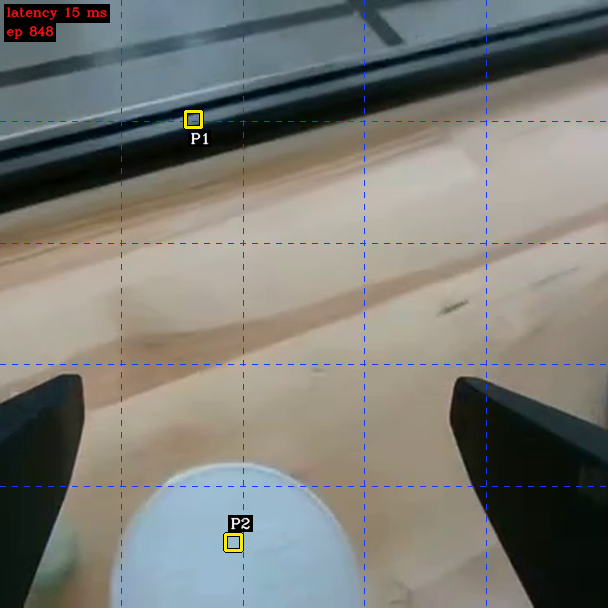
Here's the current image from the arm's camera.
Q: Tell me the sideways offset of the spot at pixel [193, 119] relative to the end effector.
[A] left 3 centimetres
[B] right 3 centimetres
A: A
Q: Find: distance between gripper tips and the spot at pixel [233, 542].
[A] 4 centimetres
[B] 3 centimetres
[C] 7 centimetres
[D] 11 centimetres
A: B
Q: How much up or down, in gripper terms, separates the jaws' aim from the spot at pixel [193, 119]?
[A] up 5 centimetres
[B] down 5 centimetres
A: A
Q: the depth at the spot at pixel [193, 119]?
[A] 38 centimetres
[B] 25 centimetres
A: B
